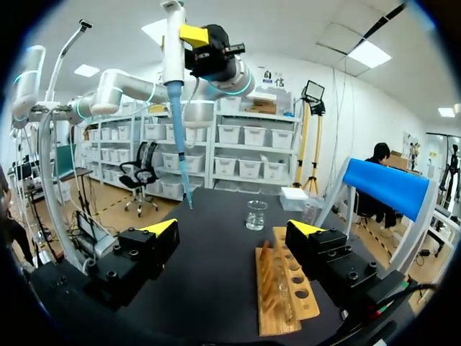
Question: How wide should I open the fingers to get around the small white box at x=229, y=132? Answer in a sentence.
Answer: It's about 25 cm across.

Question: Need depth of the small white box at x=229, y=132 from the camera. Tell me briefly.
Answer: Estimated at 190 cm.

